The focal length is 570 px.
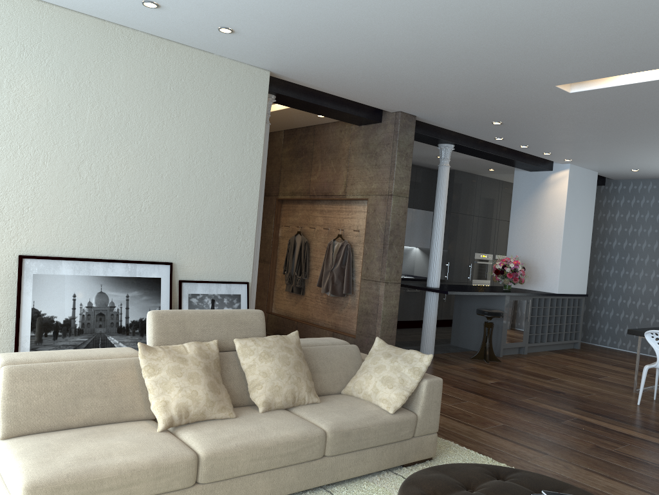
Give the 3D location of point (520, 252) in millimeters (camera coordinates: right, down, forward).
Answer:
(3203, 81, 9580)

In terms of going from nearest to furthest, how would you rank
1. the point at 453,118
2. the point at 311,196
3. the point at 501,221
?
the point at 453,118 < the point at 311,196 < the point at 501,221

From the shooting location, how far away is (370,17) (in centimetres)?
392

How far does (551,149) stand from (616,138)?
44.5 inches

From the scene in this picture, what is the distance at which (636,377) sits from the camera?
21.9ft

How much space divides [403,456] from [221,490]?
133 cm

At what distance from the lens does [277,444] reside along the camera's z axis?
3030mm

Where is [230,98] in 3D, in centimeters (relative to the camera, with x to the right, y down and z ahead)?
(-90, -135, 518)

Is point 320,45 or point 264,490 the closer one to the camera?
point 264,490

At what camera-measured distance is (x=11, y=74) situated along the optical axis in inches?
160

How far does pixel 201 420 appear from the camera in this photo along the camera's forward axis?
10.3 feet

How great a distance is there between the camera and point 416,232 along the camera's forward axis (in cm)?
1080

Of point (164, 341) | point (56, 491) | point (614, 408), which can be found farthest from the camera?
point (614, 408)

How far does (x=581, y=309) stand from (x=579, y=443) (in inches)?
219

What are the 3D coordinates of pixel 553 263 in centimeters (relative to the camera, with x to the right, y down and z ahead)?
(358, 26, 911)

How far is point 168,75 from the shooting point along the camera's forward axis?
4.80 meters

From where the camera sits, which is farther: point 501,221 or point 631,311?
point 501,221

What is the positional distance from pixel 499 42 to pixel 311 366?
2.69m

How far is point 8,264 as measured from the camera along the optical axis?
4134mm

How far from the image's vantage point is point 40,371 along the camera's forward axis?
9.41 feet

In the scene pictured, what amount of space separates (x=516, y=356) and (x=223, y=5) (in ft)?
21.5

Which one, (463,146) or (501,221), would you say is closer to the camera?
(463,146)

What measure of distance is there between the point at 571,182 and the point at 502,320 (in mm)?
2634
